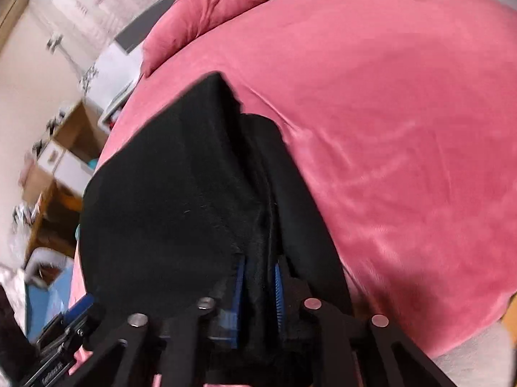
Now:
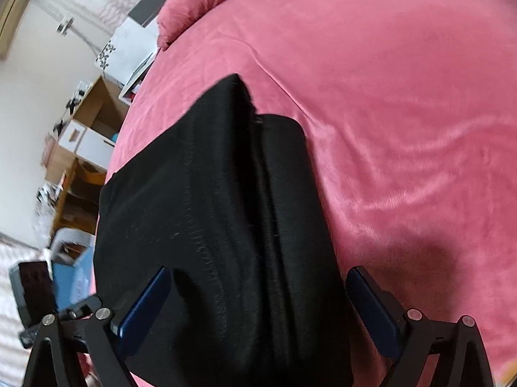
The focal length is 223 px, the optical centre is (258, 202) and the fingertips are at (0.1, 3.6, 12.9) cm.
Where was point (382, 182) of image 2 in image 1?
[354, 165]
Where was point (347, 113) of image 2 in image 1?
[321, 118]
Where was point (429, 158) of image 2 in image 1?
[390, 144]
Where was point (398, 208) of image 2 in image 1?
[369, 182]
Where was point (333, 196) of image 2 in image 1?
[314, 180]
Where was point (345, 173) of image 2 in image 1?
[323, 163]
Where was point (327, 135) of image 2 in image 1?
[306, 137]
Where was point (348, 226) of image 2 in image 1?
[330, 201]
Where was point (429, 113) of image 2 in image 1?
[388, 113]
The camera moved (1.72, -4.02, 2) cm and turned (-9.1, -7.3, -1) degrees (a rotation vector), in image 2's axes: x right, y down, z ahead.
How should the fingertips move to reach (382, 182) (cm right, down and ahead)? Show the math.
Same point in image 1: (354, 165)
Lens distortion: significant, but it mostly cancels in the depth
Corrected for the turn = (354, 165) rotated by (9.1, 7.3, 1) degrees = (396, 125)
Shift in y = 125 − 182 = -57 px
Pixels from centre = 125 − 202 = -77 px
Depth = (focal length × move down − pixels from centre × move ahead) ÷ shift = (223 × (-4.02) − (-77) × 2) ÷ (-57) = (-896.46 − (-154)) ÷ (-57) = -742.46 ÷ (-57) = 13.0 cm
Right of the camera ≈ 8.1 cm
Down from the camera ≈ -1.3 cm
From the fingertips = (right, down, depth) − fingertips = (8.1, -1.3, 13.0) − (0.1, 3.6, 12.9) = (8.0, -4.9, 0.1) cm
If I closed now, would that point be between the fingertips? no
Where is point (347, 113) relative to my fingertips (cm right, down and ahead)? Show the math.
Same point in image 1: (321, 118)
Lens distortion: significant, but it mostly cancels in the depth
Corrected for the turn = (321, 118) rotated by (9.1, 7.3, 1) degrees = (362, 71)
Shift in y = 71 − 113 = -42 px
Pixels from centre = 71 − 202 = -131 px
Depth = (focal length × move down − pixels from centre × move ahead) ÷ shift = (223 × (-4.02) − (-131) × 2) ÷ (-42) = (-896.46 − (-262)) ÷ (-42) = -634.46 ÷ (-42) = 15.1 cm
Right of the camera ≈ 6.8 cm
Down from the camera ≈ -6.9 cm
From the fingertips = (right, down, depth) − fingertips = (6.8, -6.9, 15.1) − (0.1, 3.6, 12.9) = (6.7, -10.5, 2.2) cm
If I closed now, would that point be between the fingertips? no
